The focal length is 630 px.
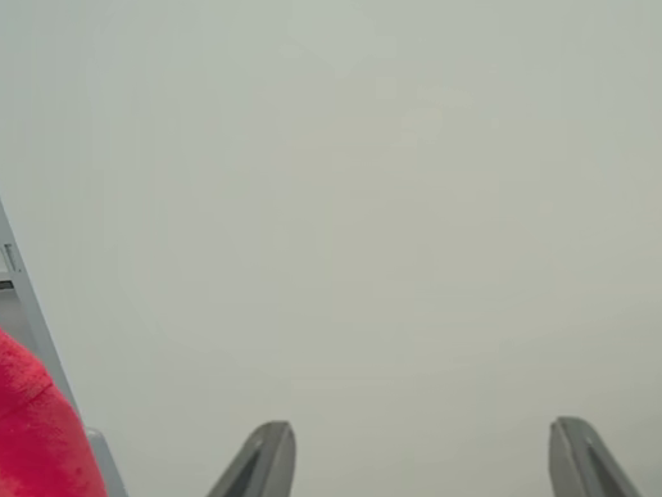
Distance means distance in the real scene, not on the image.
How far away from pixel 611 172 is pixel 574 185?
0.132ft

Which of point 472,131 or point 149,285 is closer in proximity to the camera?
point 472,131

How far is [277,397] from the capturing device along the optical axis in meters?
0.832

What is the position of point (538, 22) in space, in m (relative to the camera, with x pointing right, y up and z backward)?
(0.207, 0.221, -0.659)

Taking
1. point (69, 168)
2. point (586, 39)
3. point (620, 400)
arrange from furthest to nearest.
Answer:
point (69, 168) → point (620, 400) → point (586, 39)

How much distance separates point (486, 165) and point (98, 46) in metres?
0.437

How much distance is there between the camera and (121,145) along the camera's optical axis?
31.12 inches

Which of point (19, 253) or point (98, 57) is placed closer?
point (98, 57)

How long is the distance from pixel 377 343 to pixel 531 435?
23.4 cm

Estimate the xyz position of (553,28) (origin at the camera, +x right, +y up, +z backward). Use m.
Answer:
(0.222, 0.215, -0.656)

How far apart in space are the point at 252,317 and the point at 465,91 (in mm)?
365

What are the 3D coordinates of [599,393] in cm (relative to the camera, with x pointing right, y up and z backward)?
(33.1, -17.4, -72.9)

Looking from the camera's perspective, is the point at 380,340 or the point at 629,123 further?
the point at 380,340

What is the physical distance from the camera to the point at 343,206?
0.748m

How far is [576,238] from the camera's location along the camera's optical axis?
0.695 m

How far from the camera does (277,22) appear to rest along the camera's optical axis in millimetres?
718

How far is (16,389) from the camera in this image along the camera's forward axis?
234 millimetres

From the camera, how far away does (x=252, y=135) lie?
29.59 inches

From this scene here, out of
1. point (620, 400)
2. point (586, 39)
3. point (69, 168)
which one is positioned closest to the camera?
point (586, 39)

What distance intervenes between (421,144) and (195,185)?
0.870 ft

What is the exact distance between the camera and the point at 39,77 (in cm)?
79.2

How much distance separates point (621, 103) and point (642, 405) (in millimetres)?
354

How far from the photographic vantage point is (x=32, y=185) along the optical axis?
0.830 metres
